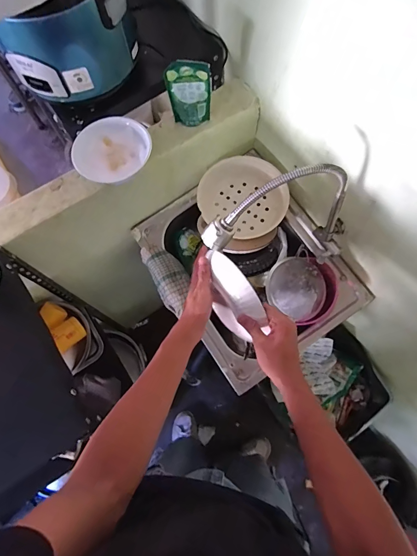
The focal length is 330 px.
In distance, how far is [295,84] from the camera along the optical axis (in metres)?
0.638

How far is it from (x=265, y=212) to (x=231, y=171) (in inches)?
5.46

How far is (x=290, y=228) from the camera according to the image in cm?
86.4

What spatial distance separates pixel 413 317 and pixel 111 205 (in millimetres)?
751

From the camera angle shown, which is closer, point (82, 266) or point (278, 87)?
point (278, 87)

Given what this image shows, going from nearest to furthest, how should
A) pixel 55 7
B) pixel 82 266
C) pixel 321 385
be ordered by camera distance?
pixel 55 7 → pixel 82 266 → pixel 321 385

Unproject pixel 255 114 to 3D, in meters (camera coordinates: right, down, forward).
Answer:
(0.109, -0.381, 0.764)

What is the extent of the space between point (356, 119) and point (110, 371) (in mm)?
871

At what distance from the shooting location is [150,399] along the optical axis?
0.472m

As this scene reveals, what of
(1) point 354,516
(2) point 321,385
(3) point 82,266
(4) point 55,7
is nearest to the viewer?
(1) point 354,516

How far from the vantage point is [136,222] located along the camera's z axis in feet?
2.864

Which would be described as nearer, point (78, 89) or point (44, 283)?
point (78, 89)

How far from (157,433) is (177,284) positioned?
41.7 centimetres

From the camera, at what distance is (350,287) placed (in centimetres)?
79.5

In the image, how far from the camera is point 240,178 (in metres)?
0.868

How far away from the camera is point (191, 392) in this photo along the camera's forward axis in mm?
1470

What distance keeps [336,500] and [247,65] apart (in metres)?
0.794

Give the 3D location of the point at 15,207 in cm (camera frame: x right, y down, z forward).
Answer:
(-40.2, -14.7, 68.4)

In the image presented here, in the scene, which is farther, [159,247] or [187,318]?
[159,247]

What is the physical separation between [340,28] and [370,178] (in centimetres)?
24.5

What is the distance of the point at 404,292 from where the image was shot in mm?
744

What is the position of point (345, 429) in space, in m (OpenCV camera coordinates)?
(0.431, 0.474, 1.027)

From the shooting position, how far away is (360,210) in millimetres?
668
